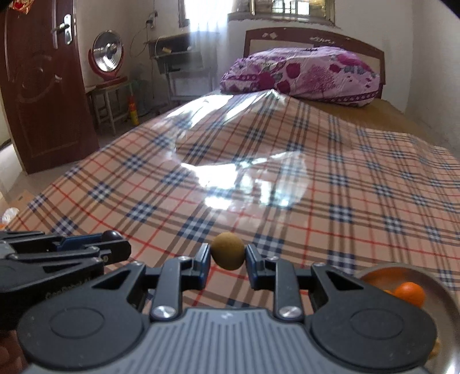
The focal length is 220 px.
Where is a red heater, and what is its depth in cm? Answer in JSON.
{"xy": [107, 58], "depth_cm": 129.3}
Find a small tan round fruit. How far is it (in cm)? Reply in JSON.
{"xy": [227, 254], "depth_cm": 13.0}
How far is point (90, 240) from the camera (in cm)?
15.4
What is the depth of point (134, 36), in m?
1.464
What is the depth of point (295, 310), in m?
0.058
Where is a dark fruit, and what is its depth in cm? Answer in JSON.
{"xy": [110, 235], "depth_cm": 16.6}
